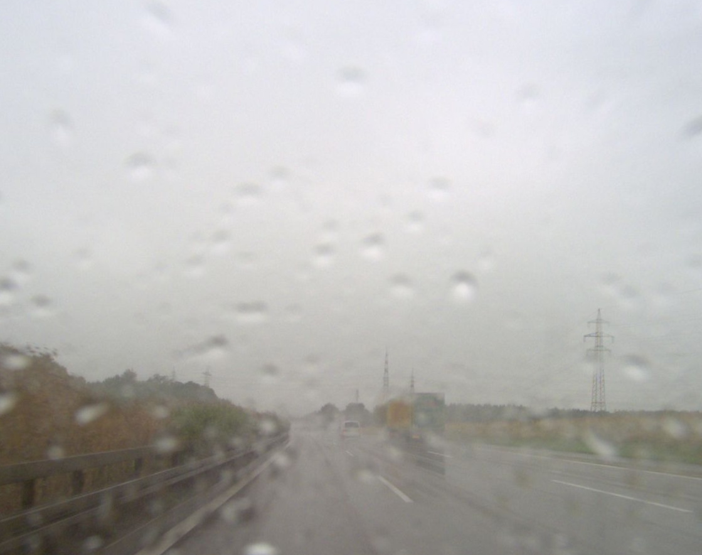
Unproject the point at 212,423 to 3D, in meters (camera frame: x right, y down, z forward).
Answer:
(-3.37, 3.44, 14.11)

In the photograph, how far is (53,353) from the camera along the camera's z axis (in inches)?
276

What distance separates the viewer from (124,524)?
7461mm

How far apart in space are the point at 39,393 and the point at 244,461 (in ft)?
49.1

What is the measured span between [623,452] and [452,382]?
17.8m

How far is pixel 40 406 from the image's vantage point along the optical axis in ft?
22.0

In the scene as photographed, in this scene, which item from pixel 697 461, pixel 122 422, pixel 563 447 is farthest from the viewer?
pixel 563 447

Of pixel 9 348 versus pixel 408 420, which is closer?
pixel 9 348

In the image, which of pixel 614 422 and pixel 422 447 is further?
pixel 422 447

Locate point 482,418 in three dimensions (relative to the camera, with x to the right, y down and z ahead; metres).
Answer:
(9.62, 10.29, 44.36)

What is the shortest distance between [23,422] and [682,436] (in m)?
30.1

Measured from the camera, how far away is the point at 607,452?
29.1 m

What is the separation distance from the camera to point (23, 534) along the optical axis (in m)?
5.15

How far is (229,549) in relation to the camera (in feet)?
22.2

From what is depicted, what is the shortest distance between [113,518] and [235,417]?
10.7 metres

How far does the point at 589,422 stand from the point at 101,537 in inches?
1570

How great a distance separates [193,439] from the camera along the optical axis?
13.8 m

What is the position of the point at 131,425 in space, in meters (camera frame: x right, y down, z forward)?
(-3.63, 2.38, 9.55)

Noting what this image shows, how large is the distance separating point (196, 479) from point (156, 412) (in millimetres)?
1877

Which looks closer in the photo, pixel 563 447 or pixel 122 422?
pixel 122 422

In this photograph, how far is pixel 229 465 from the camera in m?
15.8

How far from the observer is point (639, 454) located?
1048 inches

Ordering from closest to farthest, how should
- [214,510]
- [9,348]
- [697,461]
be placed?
1. [9,348]
2. [214,510]
3. [697,461]
